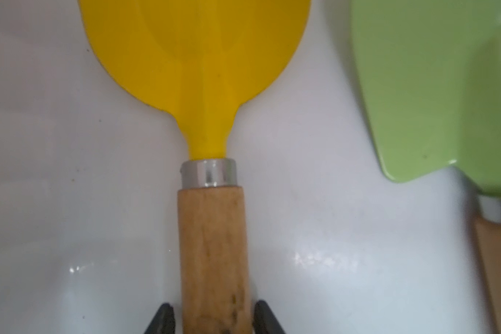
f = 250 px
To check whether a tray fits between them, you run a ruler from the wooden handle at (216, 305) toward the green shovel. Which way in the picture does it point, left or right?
Right.

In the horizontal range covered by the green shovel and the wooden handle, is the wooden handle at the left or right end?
Left.

